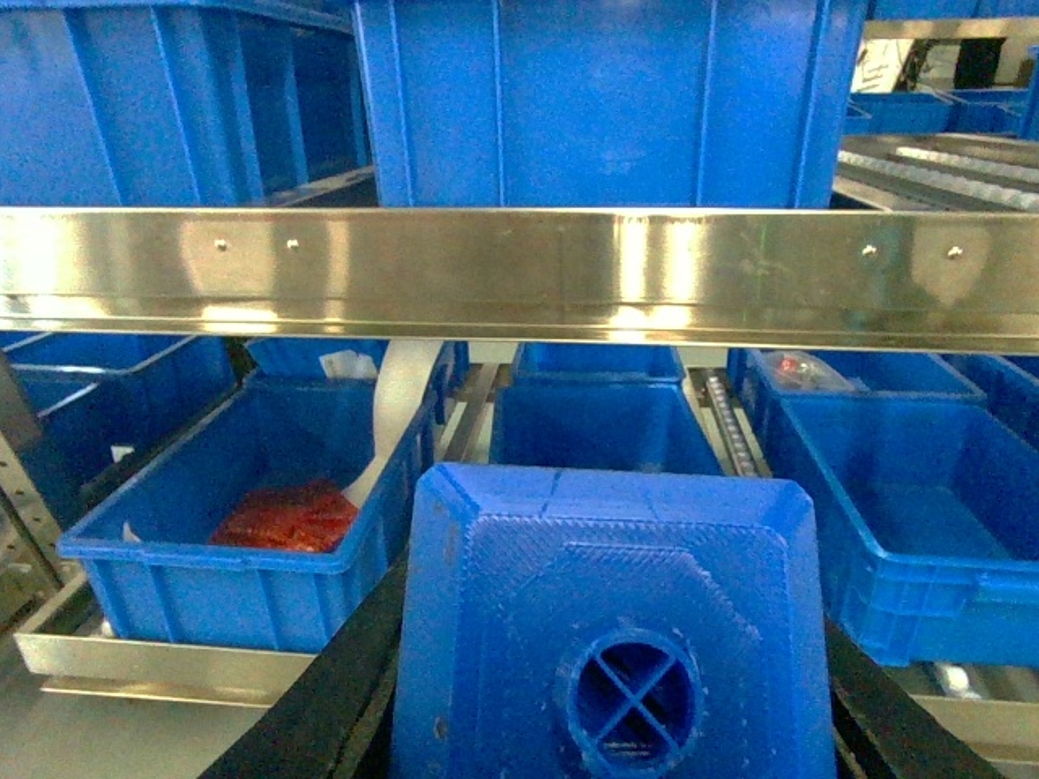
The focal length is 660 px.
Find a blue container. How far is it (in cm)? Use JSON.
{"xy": [593, 633], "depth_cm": 6.4}
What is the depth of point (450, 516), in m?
0.07
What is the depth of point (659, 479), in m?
0.07
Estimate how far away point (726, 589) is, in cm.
6.4
